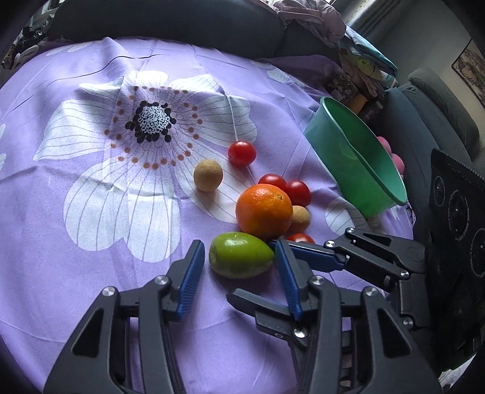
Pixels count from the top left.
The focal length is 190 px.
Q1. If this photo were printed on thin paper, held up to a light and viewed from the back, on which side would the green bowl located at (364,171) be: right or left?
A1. left

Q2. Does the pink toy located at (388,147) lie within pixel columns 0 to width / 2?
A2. no

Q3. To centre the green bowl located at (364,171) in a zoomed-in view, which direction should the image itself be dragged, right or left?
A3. left

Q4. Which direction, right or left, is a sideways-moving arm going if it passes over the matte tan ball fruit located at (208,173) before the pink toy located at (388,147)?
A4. right

